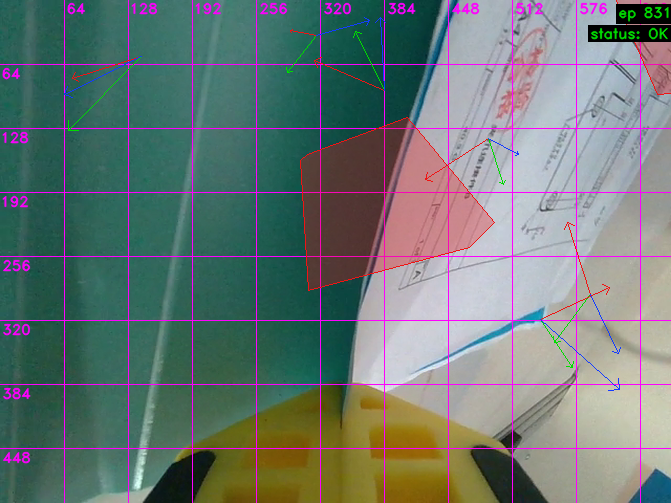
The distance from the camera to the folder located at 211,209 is 7 cm.
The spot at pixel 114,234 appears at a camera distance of 6 cm.
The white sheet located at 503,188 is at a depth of 13 cm.
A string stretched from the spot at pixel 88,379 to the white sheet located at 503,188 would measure 12 cm.
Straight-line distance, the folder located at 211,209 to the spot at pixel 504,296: 16 cm.
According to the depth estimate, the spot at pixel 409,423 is 7 cm from the camera.
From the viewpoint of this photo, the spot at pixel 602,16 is 12 cm away.
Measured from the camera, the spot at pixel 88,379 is 7 cm away.
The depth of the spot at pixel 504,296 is 19 cm.
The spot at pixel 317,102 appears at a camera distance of 7 cm.
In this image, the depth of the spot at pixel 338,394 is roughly 8 cm.
